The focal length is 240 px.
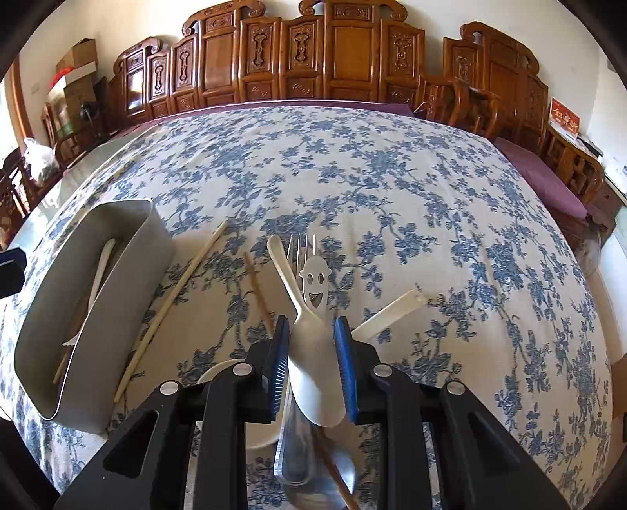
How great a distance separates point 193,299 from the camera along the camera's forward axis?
0.18 m

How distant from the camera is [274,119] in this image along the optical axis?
44.5 cm

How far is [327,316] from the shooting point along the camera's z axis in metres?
0.17

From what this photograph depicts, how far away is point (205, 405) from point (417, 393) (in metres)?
0.07

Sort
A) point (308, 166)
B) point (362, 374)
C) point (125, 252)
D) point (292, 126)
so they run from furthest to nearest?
point (292, 126), point (308, 166), point (125, 252), point (362, 374)

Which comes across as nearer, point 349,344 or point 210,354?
point 349,344

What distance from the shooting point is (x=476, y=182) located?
0.29 meters

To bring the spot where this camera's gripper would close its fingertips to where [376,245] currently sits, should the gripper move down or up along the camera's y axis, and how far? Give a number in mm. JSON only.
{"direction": "up", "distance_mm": 54}

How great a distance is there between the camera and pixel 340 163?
12.12 inches

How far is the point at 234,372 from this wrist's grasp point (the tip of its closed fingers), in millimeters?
60

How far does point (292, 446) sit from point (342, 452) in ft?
0.10

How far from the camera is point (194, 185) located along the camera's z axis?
28.5 cm

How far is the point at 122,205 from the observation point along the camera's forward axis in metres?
0.19

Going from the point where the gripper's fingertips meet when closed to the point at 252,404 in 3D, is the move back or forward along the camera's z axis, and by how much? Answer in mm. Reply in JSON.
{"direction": "back", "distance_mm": 63}

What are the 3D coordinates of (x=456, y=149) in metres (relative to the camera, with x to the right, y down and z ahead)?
(0.281, -0.225, 0.371)

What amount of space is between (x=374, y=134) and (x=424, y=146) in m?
0.09

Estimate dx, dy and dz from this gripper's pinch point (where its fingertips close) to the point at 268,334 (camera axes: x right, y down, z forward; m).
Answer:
(-0.031, 0.012, 0.031)

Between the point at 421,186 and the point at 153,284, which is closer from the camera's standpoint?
the point at 153,284

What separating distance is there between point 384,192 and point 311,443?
0.25 metres

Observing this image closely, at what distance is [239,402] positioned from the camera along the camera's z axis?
0.212 feet

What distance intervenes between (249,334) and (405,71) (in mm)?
1269

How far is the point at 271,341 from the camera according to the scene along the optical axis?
9.8 centimetres

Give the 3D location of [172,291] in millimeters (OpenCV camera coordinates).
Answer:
(-118, 23, 179)

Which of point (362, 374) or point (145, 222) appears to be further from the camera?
point (145, 222)

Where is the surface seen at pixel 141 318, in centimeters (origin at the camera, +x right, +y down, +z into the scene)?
(-14.3, 4.5, 16.2)

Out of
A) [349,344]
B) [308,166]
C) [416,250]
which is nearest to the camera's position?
[349,344]

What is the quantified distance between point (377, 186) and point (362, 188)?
20 millimetres
